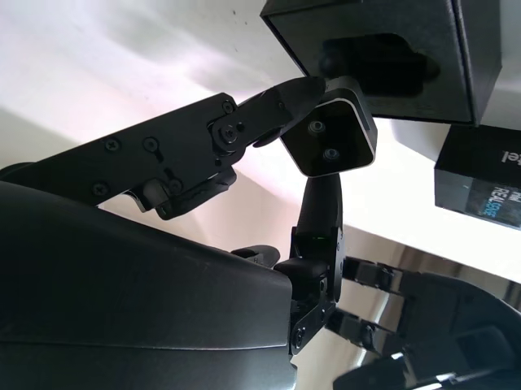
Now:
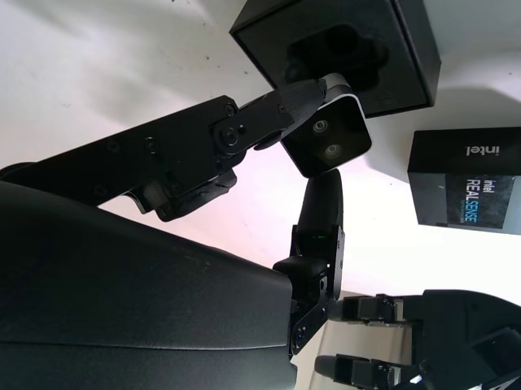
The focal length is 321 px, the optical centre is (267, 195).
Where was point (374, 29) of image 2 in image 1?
[428, 47]
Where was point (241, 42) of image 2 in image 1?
[272, 26]
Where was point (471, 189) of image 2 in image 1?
[497, 195]
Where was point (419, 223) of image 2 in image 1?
[436, 205]
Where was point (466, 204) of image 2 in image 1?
[488, 203]
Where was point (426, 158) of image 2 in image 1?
[457, 159]
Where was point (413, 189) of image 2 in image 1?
[436, 181]
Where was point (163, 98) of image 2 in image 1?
[184, 41]
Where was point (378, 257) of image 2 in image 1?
[390, 210]
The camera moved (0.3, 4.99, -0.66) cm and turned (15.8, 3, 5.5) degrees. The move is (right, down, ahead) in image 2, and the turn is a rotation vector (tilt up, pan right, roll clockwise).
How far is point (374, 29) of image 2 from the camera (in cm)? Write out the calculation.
In image 1: (428, 47)
Lens distortion: small
Without the rotation = (428, 47) rotated by (-15.8, -3, -5.5) degrees = (386, 134)
Disparity in y = 134 - 29 = 105 px
Pixels from centre = 134 - 195 = -61 px
Depth = (focal length * move down - pixels from centre * move ahead) / disparity = (321 * 4.99 - (-61) * (-0.66)) / 105 = (1601.79 - 40.26) / 105 = 1561.53 / 105 = 14.9 cm
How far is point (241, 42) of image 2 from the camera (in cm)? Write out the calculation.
In image 1: (272, 26)
Lens distortion: small
Without the rotation = (272, 26) rotated by (-15.8, -3, -5.5) degrees = (245, 128)
Disparity in y = 128 - 42 = 86 px
Pixels from centre = 128 - 195 = -67 px
Depth = (focal length * move down - pixels from centre * move ahead) / disparity = (321 * 4.99 - (-67) * (-0.66)) / 86 = (1601.79 - 44.22) / 86 = 1557.57 / 86 = 18.1 cm
